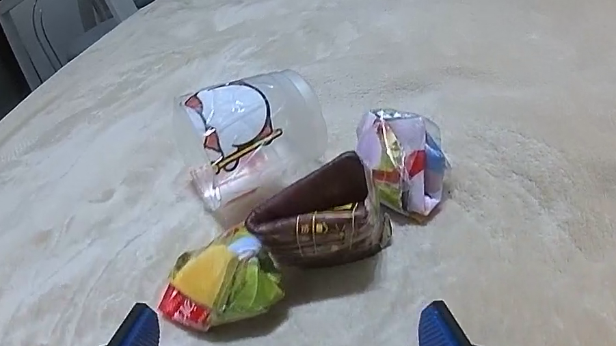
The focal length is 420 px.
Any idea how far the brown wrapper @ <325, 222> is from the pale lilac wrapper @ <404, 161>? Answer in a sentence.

That's roughly 6.1 centimetres.

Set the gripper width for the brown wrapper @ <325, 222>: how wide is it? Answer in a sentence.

I'd estimate 5.1 centimetres.

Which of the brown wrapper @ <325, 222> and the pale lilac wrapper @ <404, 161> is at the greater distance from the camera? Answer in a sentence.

It would be the pale lilac wrapper.

